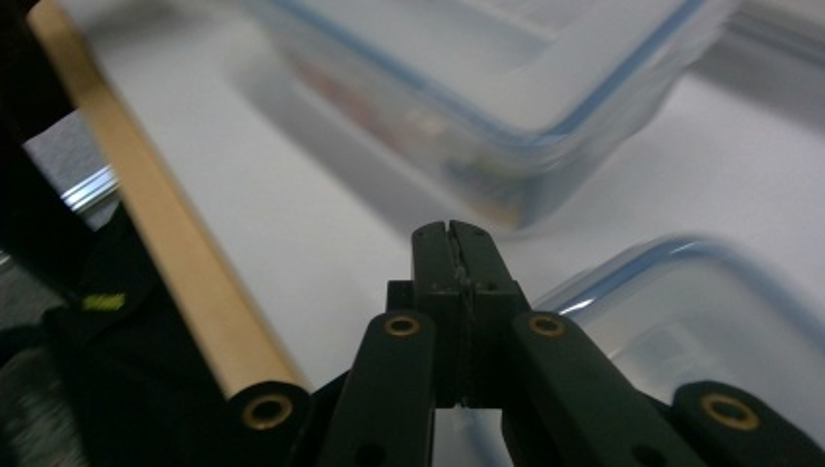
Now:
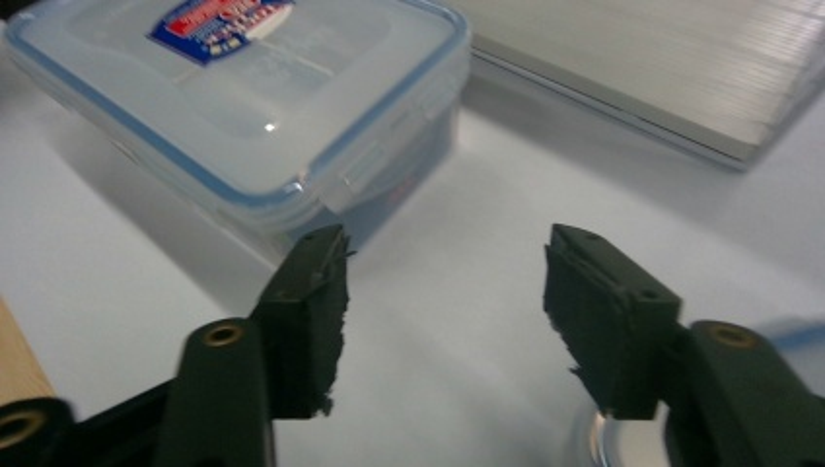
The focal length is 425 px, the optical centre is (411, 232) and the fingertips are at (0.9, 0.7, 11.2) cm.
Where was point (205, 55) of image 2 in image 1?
out of view
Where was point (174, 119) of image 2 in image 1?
[414, 50]
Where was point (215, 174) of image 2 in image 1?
[470, 109]
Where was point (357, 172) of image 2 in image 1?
[617, 117]
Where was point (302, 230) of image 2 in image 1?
[553, 177]
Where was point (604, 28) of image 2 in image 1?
out of view
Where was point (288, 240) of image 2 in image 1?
[538, 187]
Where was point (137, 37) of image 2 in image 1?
out of view
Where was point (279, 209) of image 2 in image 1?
[543, 151]
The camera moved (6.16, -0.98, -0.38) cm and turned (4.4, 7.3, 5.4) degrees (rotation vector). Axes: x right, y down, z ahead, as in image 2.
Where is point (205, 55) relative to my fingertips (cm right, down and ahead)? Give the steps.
Match in image 1: out of view, so can't triangulate
Depth ≈ 16.6 cm
Right of the camera ≈ -8.2 cm
Down from the camera ≈ -7.0 cm
Offset = (right, down, depth) - fingertips = (-8.2, -7.0, 16.6) - (0.9, 0.7, 11.2) = (-9.1, -7.7, 5.4) cm
If I closed now, would that point be between the fingertips? no
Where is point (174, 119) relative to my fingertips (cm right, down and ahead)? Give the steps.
Match in image 1: (414, 50)
Lens distortion: small
With the camera's turn undone = (414, 50) rotated by (-4.4, -7.3, -5.4) degrees = (345, 89)
Disparity in x = 345 - 174 = 171 px
Pixels from centre = 345 - 411 = -66 px
Depth = (focal length · move right - pixels from centre · move ahead) / disparity = (425 · 6.16 - (-66) · (-0.38)) / 171 = (2618 - 25.08) / 171 = 2592.92 / 171 = 15.2 cm
Right of the camera = (x - centre x) · depth / focal length = (174 - 411) · 15.2 / 425 = -8.5 cm
Down from the camera = (y - centre y) · depth / focal length = (119 - 232) · 15.2 / 425 = -4.0 cm
Offset = (right, down, depth) - fingertips = (-8.5, -4.0, 15.2) - (0.9, 0.7, 11.2) = (-9.4, -4.7, 4.0) cm
If I closed now, would that point be between the fingertips? no
